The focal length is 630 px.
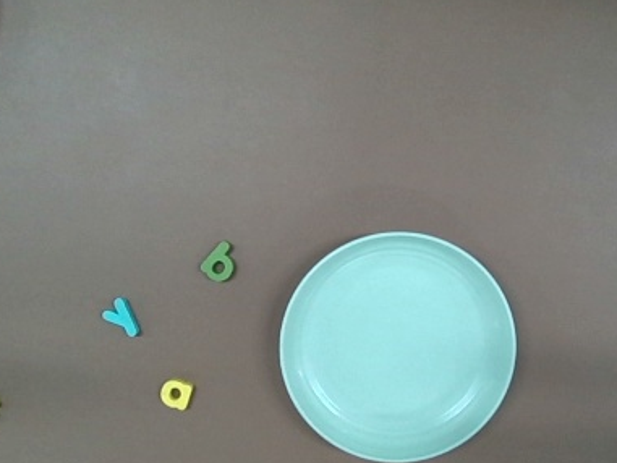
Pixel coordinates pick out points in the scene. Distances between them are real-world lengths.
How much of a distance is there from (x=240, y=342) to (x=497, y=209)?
0.824ft

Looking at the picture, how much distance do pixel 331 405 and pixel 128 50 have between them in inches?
13.51

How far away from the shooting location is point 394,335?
0.536m

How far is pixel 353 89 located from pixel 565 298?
0.256 metres

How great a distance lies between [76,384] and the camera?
0.566 meters

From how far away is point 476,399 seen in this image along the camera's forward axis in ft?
1.723

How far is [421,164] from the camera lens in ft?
1.744

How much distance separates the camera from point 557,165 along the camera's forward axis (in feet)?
1.712

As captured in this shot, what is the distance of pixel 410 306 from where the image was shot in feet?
1.748

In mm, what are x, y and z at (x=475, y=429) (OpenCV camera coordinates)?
(143, 171, 516)

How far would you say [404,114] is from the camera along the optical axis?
0.531 metres

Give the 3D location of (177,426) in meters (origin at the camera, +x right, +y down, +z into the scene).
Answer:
(-0.117, 0.176, 0.561)

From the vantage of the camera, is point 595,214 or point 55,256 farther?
point 55,256

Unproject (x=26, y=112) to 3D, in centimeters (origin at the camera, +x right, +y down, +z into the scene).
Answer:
(-23.3, -9.7, 55.6)

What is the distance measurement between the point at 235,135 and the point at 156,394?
0.238 m

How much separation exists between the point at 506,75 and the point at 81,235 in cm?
38.4

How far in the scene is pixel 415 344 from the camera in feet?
1.756

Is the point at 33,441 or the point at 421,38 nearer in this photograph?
the point at 421,38

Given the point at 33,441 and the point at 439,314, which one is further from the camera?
the point at 33,441

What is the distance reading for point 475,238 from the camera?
531 millimetres

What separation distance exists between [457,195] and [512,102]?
0.089 metres
